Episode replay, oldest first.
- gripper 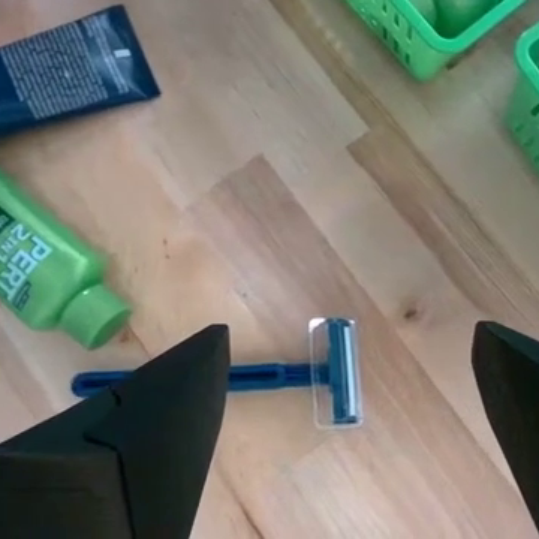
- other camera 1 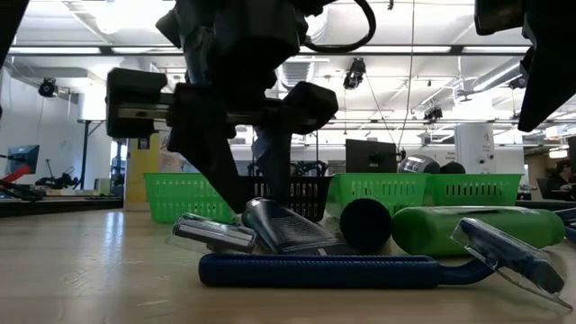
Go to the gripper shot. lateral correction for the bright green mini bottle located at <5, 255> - Left.
